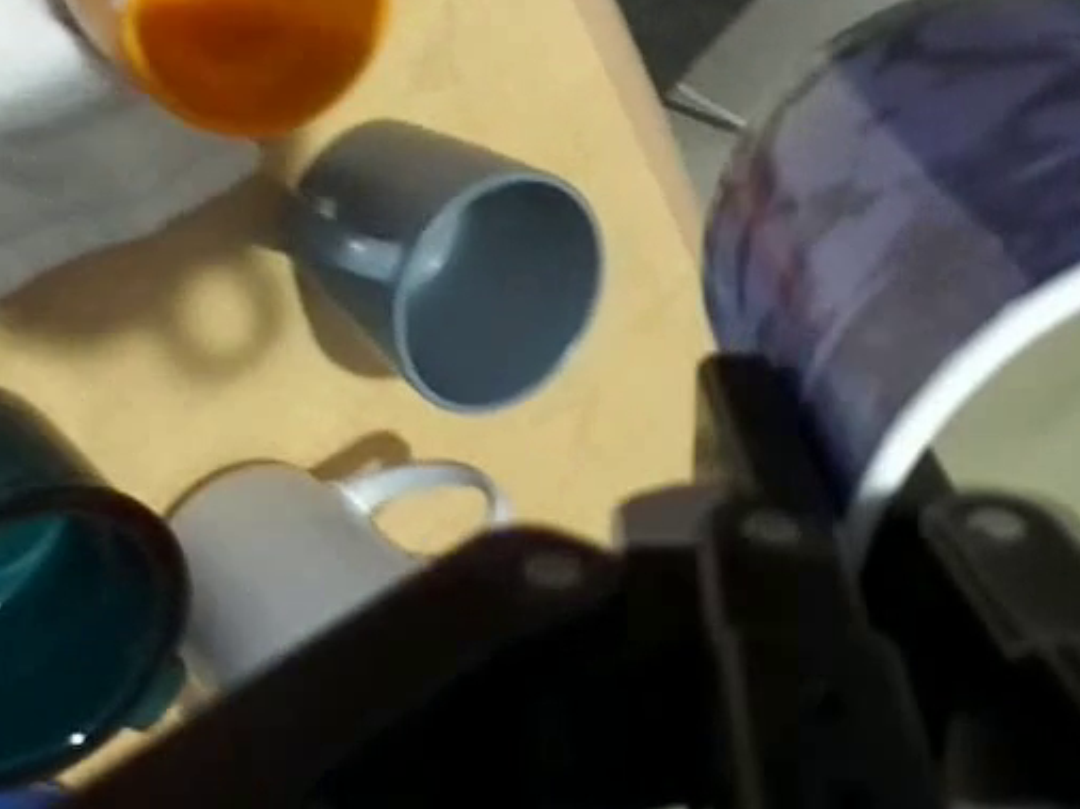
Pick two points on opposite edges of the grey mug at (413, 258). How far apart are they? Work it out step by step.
Physical span ≈ 11.9 cm
Edge pixels: (288, 210), (587, 326)
Apparent span = √((587 - 288)² + (326 - 210)²) = 321 px
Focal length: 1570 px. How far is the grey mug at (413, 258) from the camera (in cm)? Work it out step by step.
Distance = focal length · physical span / apparent span = 1570 · 11.9 / 321 = 58.2 cm
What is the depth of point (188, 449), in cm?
61.7
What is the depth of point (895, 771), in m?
0.09
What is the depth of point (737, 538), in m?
0.12
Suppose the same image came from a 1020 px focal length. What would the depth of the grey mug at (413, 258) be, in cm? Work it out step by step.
Distance = focal length · physical span / apparent span = 1020 · 11.9 / 321 = 37.8 cm
